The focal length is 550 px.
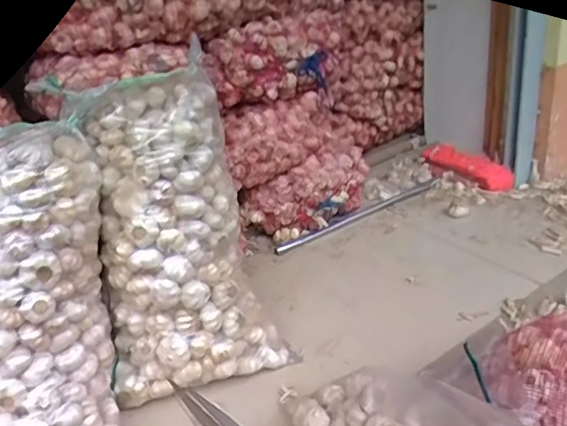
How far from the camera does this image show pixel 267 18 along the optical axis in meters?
1.28

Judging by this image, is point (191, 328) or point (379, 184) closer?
point (191, 328)

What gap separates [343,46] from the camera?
1.71 metres

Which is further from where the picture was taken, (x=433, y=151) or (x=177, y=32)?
(x=433, y=151)

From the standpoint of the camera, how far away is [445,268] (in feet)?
4.43

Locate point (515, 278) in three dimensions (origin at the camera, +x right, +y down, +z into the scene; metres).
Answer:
(0.547, 0.155, 1.289)

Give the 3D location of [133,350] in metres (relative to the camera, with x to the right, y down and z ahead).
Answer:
(-0.272, 0.249, 0.993)

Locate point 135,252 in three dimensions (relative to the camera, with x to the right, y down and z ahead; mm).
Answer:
(-256, 68, 949)

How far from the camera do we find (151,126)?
0.93 metres

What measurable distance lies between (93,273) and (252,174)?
51.4 centimetres

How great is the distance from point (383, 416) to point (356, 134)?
108.0 centimetres

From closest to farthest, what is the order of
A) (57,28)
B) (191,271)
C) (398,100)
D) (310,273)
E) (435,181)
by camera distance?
(191,271) → (57,28) → (310,273) → (435,181) → (398,100)

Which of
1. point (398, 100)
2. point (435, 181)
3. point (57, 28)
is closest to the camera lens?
point (57, 28)

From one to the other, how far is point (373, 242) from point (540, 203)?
515 millimetres

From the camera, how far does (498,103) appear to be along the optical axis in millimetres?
1683

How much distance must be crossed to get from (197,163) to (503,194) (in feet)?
3.42

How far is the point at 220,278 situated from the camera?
3.314ft

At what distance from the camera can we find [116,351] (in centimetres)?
99.3

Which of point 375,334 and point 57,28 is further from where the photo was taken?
point 375,334

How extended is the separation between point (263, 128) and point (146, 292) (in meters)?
0.52

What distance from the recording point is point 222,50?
4.098 ft

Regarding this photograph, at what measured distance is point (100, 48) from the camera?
3.607 feet

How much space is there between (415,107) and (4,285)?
60.25 inches
